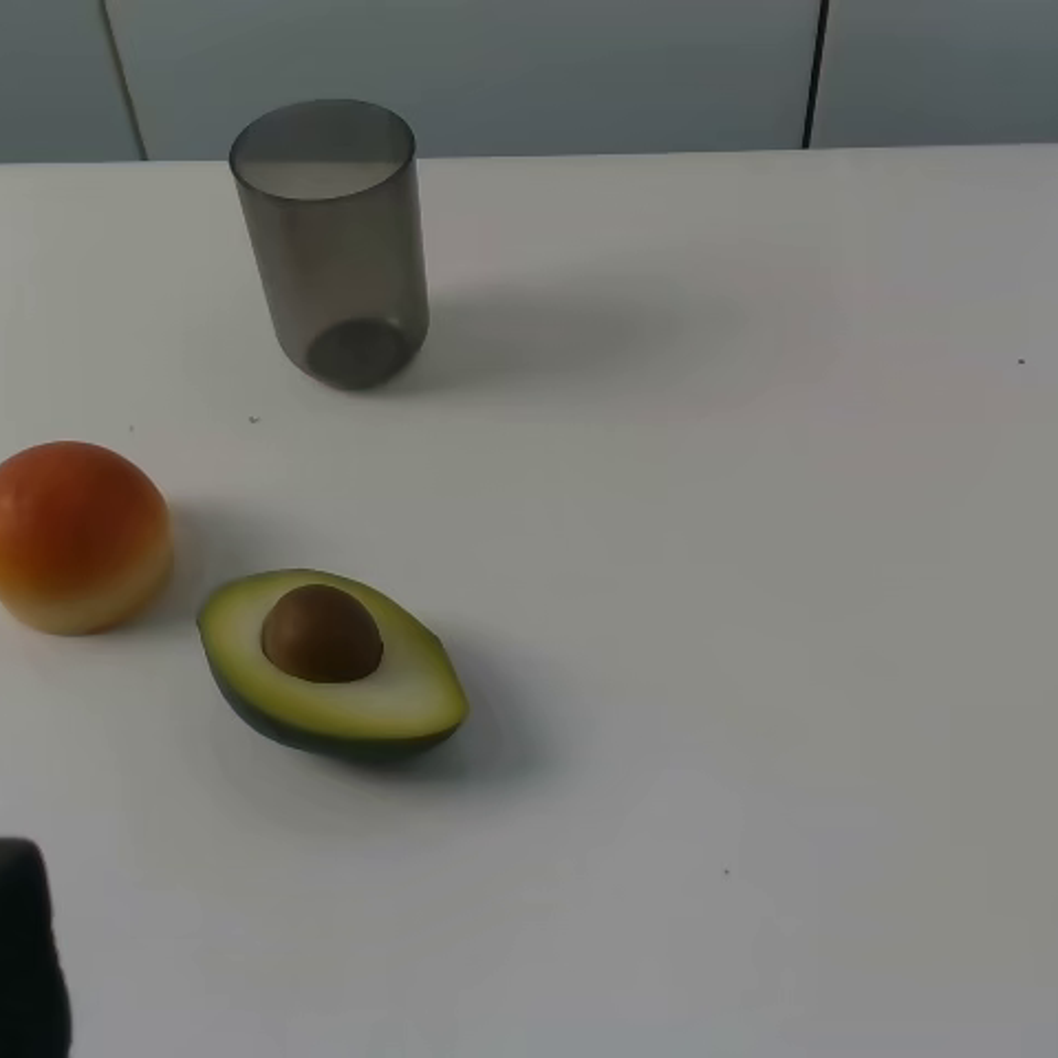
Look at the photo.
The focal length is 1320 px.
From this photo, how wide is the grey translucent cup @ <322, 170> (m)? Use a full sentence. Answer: To grasp the grey translucent cup @ <322, 170>, the gripper must open about 0.065 m.
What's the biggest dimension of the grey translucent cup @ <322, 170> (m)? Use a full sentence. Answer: Lengthwise, the grey translucent cup @ <322, 170> comes in at around 0.115 m.
